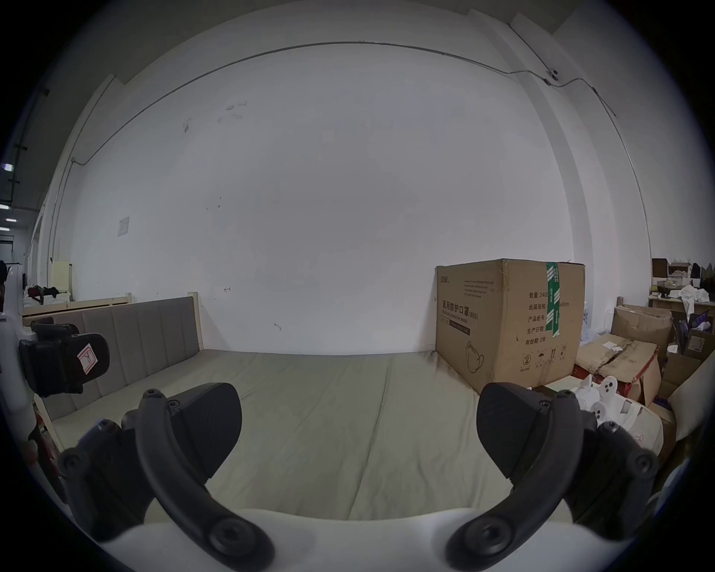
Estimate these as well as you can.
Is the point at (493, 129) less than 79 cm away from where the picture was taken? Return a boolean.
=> False
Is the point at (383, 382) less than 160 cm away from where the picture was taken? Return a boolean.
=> True
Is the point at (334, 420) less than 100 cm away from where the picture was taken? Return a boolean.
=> True
